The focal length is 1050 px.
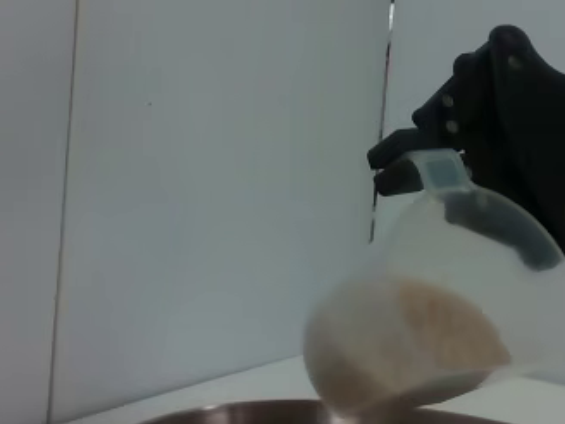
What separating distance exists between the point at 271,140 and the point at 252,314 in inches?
5.66

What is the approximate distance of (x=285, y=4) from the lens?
85.8 cm

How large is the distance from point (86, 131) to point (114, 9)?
84mm

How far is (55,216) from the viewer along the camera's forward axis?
65.7 cm

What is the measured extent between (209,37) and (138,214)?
0.149 metres

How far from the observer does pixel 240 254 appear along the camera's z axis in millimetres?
836

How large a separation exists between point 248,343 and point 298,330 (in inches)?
3.02

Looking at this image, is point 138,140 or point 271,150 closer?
point 138,140

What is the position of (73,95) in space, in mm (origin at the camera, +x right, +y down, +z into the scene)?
(-133, -74, 659)

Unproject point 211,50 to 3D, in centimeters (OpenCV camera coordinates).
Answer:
(-5.3, -12.1, 77.9)

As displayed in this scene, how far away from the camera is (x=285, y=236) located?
2.922 feet

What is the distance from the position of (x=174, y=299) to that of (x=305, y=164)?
202 millimetres

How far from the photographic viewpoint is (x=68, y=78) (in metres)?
0.654

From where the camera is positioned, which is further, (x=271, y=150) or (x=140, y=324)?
(x=271, y=150)

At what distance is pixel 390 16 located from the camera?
1.020 meters

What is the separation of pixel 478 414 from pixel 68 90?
387 millimetres

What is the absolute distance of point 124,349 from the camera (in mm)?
726

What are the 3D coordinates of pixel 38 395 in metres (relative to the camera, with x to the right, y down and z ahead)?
(-0.154, 0.116, 0.660)

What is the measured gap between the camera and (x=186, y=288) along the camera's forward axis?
30.78 inches

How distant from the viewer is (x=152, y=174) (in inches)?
28.90
